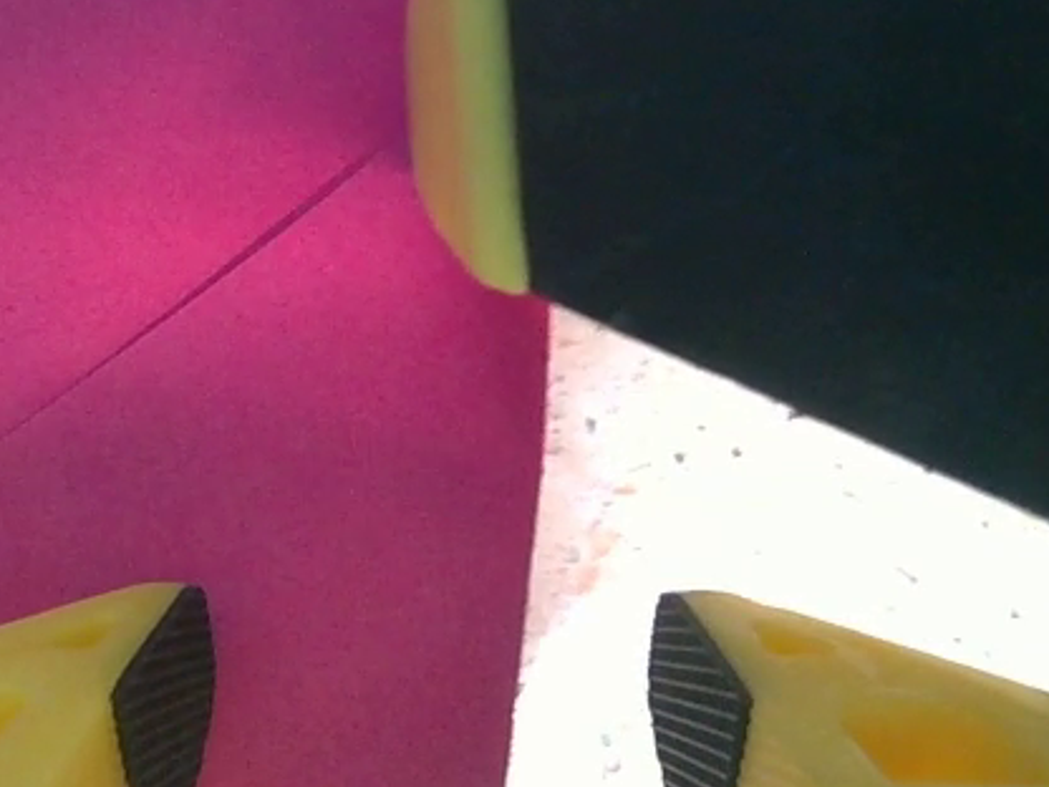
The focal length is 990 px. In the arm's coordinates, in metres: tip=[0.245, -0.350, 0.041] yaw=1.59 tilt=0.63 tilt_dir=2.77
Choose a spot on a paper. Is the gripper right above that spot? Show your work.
Paper: at (313, 450)
Where the gripper would land: (372, 575)
Gap right in the picture ≈ -0.008 m
Gap up in the picture ≈ 0.015 m
Picture right, in the arm's axes = (cos(yaw), sin(yaw)) = (cos(1.59), sin(1.59)) = (-0.019, 1.000)
Picture up, in the arm's axes = (-sin(yaw), cos(yaw)) = (-1.000, -0.019)
Move = gap right × picture right + gap up × picture up = -0.008 × (-0.019, 1.000) + 0.015 × (-1.000, -0.019) = (-0.015, -0.008) m
Target = tip + move = (0.245, -0.350) + (-0.015, -0.008) = (0.230, -0.358) m
Distance to move = √((-0.015)² + (-0.008)²) = 0.017 m
Lined up (within 0.02 m)? 0.017 < 0.02, so yes
